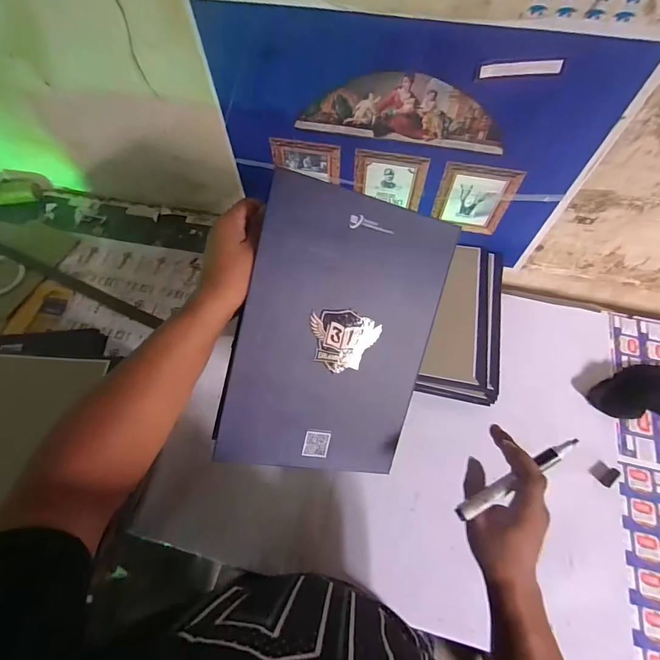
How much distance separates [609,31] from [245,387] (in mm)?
561

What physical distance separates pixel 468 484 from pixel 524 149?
482mm

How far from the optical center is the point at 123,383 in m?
0.325

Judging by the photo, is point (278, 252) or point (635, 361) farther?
point (635, 361)

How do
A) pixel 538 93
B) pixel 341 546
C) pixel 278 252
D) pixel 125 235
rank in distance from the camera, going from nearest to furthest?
pixel 278 252 → pixel 538 93 → pixel 341 546 → pixel 125 235

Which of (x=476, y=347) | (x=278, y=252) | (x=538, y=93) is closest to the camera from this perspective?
(x=278, y=252)

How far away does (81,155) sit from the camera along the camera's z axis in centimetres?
75.2

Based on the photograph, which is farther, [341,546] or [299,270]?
[341,546]

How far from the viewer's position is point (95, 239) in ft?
2.608

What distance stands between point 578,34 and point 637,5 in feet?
0.172

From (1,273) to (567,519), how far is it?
1125mm

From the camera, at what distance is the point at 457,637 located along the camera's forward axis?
501mm

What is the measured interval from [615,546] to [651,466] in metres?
0.150

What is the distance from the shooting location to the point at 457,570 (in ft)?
1.766

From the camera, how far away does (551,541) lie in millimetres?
580

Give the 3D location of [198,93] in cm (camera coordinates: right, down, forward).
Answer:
(-20.7, -37.2, 58.5)

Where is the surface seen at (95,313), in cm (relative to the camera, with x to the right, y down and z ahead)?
(-44.3, -3.2, 69.9)

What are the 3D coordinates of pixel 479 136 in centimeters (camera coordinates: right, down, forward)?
(22.2, -28.7, 55.0)

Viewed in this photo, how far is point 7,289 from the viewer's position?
2.416ft

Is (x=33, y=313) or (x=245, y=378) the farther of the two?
(x=33, y=313)

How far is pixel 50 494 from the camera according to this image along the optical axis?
0.296 m

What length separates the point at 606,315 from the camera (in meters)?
0.724

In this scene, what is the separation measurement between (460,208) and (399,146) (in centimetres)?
16.4
